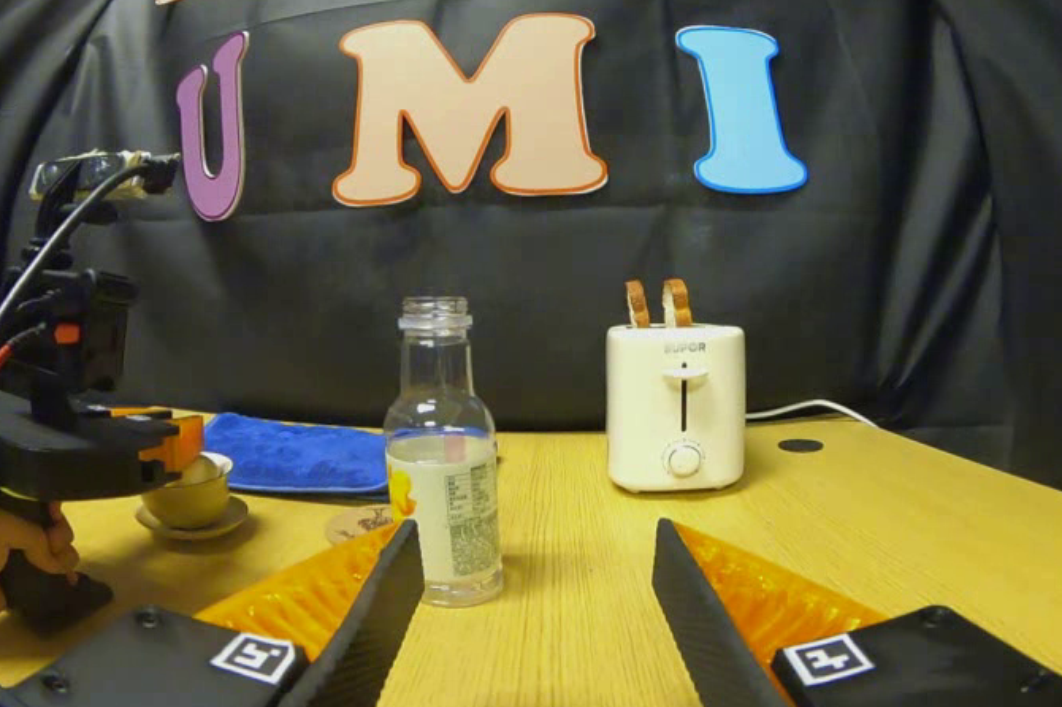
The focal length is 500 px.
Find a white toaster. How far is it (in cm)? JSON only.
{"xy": [669, 365], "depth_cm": 45.2}
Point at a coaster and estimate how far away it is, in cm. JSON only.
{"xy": [225, 523], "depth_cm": 30.8}
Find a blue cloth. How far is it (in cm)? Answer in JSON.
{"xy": [289, 460], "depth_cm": 46.3}
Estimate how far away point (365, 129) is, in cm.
67.5
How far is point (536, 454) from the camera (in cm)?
61.9
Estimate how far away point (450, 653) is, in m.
0.211
